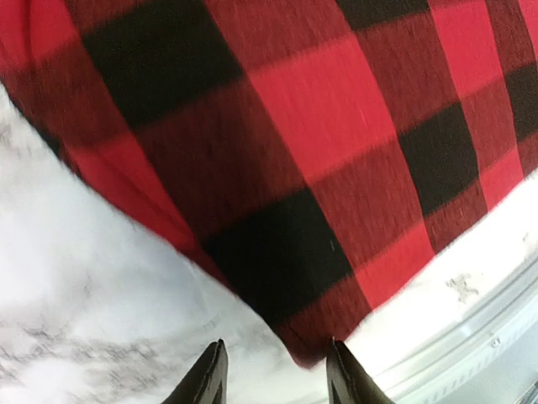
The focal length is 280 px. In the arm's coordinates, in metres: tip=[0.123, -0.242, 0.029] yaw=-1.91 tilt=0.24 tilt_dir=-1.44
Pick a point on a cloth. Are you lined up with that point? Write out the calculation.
Cloth: pixel (308, 145)
Spot straight below the gripper: (267, 321)
Offset right in the image ≈ 0.016 m
Offset up in the image ≈ 0.070 m
Image right, in the arm's axes = (cos(yaw), sin(yaw)) = (cos(-1.91), sin(-1.91)) = (-0.333, -0.943)
Image up, in the arm's axes = (-sin(yaw), cos(yaw)) = (0.943, -0.333)
Move = offset right × image right + offset up × image up = 0.016 × (-0.333, -0.943) + 0.070 × (0.943, -0.333) = (0.061, -0.038) m
Target = tip + move = (0.123, -0.242) + (0.061, -0.038) = (0.184, -0.280) m
Length of the move = √(0.061² + (-0.038)²) = 0.072 m
Lined up (within 0.02 m)? 0.072 ≥ 0.02, so no
